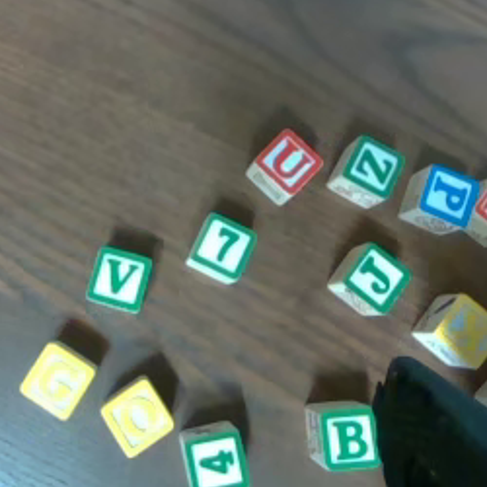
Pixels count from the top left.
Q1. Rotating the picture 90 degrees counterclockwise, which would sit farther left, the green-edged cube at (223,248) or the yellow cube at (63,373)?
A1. The green-edged cube.

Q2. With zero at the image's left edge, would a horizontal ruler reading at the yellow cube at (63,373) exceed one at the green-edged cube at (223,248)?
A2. No.

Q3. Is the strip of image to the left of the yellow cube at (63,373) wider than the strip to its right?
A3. No.

